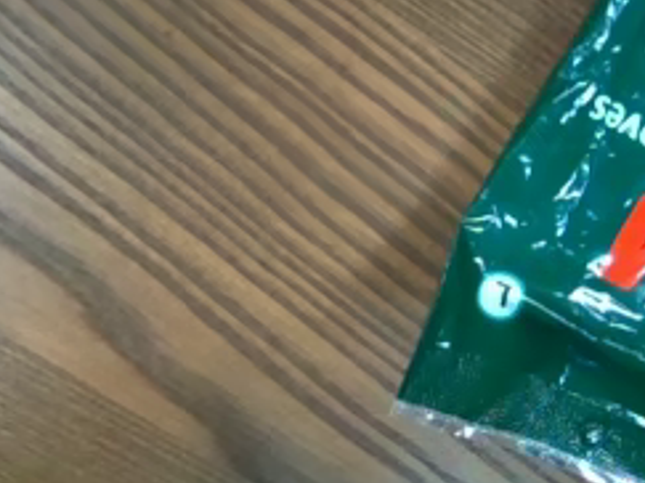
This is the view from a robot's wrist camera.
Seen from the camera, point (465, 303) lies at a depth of 10.5 inches.
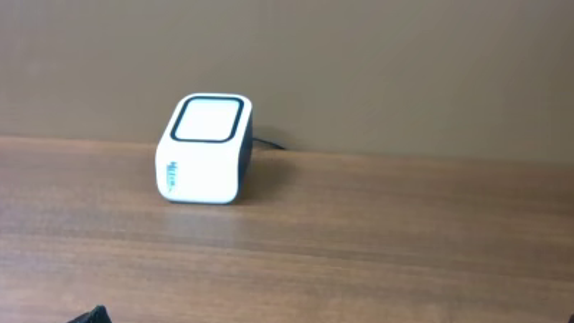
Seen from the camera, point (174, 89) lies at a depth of 25.1 inches.
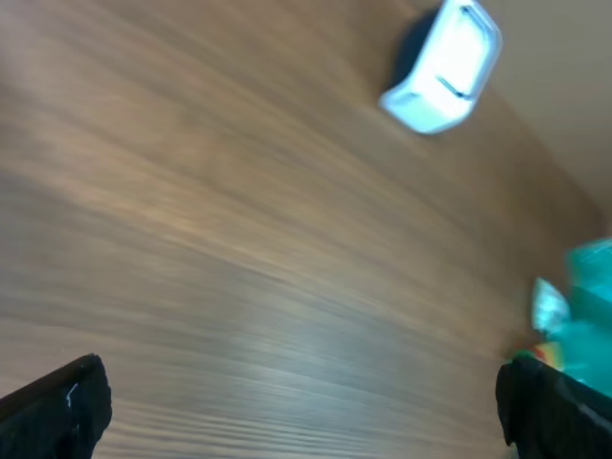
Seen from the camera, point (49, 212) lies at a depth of 10.8 inches.
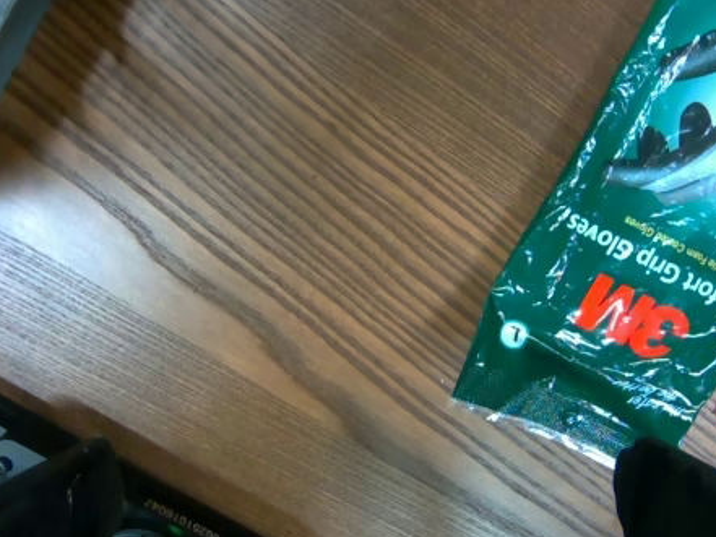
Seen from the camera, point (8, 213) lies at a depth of 10.3 inches.
